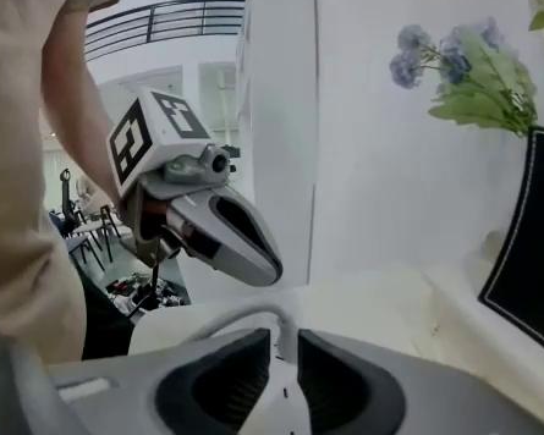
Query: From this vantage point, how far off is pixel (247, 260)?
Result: About 15.2 cm
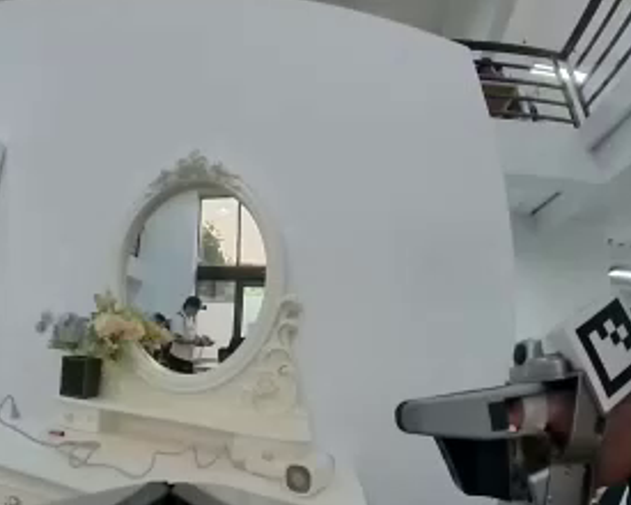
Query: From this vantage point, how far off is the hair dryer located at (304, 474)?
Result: About 62.1 cm
